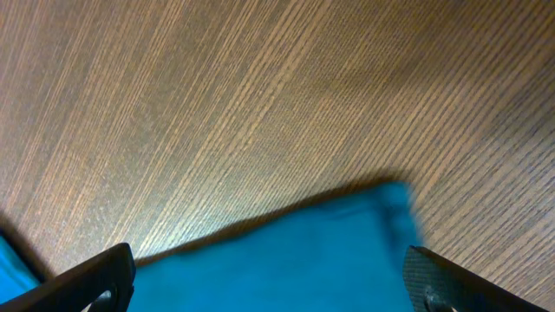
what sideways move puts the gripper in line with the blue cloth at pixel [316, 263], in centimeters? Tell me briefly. It's 2.6 centimeters right.
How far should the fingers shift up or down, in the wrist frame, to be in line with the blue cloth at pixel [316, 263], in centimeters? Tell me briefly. Move 6.3 centimeters down.
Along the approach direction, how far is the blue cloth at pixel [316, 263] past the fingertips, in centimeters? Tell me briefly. 6.0 centimeters ahead.
